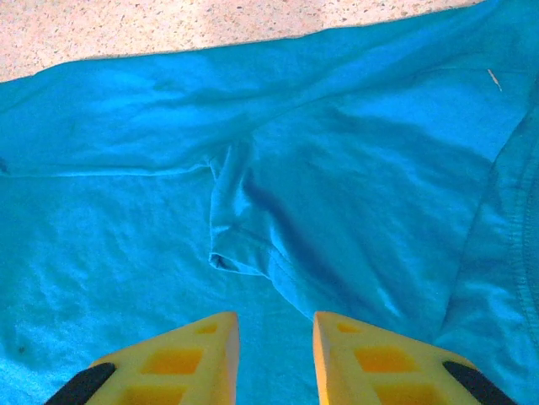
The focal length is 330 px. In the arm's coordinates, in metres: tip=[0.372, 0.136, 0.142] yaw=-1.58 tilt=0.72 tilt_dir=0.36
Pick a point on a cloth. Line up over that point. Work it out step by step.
Cloth: pixel (347, 172)
Spot straight below the gripper: (333, 298)
Gap right in the picture: about 0.013 m
Gap up in the picture: about 0.080 m
Picture right, in the arm's axes = (cos(yaw), sin(yaw)) = (cos(-1.58), sin(-1.58)) = (-0.009, -1.000)
Picture up, in the arm's axes = (-sin(yaw), cos(yaw)) = (1.000, -0.009)
Move = gap right * picture right + gap up * picture up = 0.013 * (-0.009, -1.000) + 0.080 * (1.000, -0.009) = (0.080, -0.014) m
New position = tip + move = (0.372, 0.136) + (0.080, -0.014) = (0.452, 0.122) m
Distance to move = sqrt(0.080^2 + (-0.014)^2) = 0.081 m
Lined up to begin with (within 0.02 m)? 0.081 >= 0.02, so no
